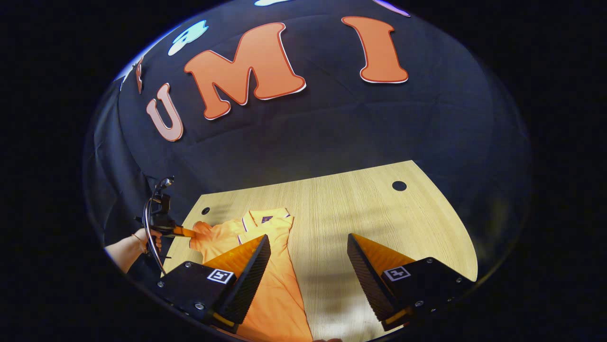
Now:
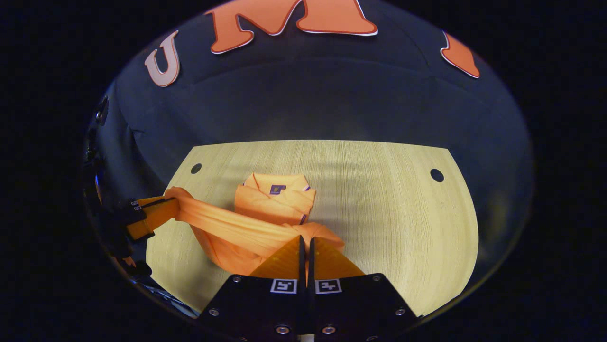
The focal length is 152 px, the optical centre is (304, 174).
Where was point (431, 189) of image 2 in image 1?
[393, 198]
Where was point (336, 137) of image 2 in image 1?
[309, 176]
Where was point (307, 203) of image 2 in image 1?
[287, 225]
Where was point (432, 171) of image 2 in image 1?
[394, 183]
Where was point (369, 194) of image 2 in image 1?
[335, 214]
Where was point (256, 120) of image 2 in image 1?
[247, 171]
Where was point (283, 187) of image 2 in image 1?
[271, 217]
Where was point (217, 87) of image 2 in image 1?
[214, 148]
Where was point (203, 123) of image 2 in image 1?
[208, 175]
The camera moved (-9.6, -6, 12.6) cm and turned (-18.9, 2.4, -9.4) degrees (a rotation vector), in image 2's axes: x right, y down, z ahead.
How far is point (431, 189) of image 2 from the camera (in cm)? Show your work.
In image 1: (393, 198)
Lens distortion: too large to triangulate
Estimated depth ≈ 32.3 cm
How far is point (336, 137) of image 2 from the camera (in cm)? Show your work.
In image 1: (309, 176)
Lens distortion: too large to triangulate
Estimated depth ≈ 47.9 cm
